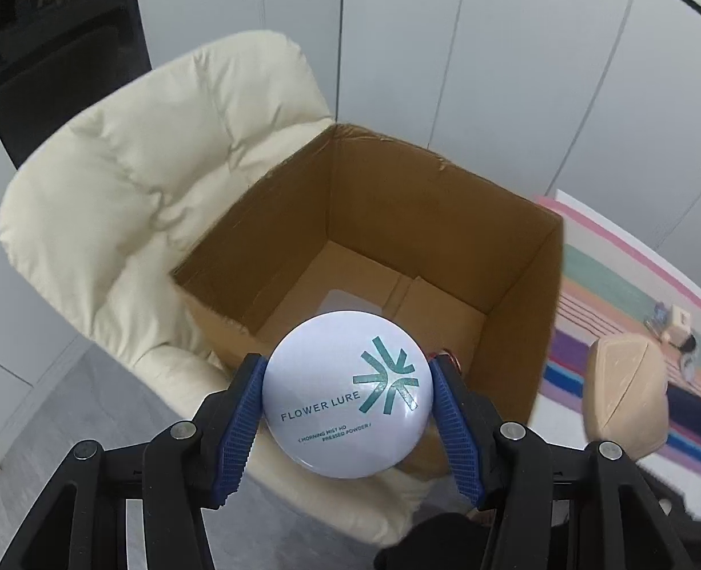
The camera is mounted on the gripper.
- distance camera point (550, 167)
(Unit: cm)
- Point (550, 167) sits about 97.7 cm away.
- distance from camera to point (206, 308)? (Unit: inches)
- Estimated at 9.3 in.
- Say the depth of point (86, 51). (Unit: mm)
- Roughly 436 mm from the viewpoint.
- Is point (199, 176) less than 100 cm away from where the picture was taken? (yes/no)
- yes
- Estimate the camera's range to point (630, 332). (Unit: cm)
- That's 45.5 cm.
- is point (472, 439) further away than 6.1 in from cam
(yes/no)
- no
